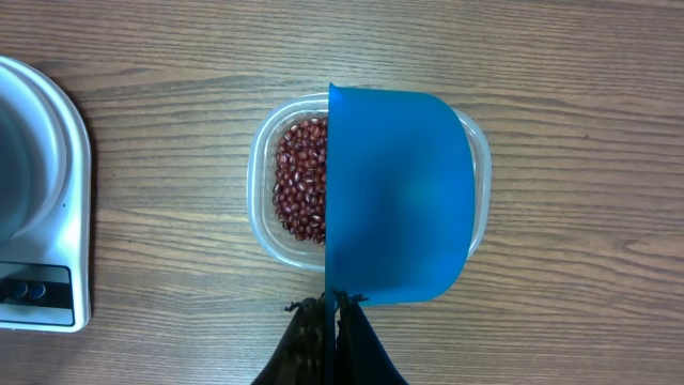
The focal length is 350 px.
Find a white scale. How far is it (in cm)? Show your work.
Position in the image: (64, 215)
Endpoints: (45, 76), (45, 330)
Apparent size = 330 - 76 = 254 px
Real size: about 21.0 cm
Depth = focal length * real size / apparent size = 350 * 21.0 / 254 = 28.9 cm
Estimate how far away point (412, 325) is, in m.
0.314
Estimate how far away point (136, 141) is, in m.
0.294
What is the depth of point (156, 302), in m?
0.306
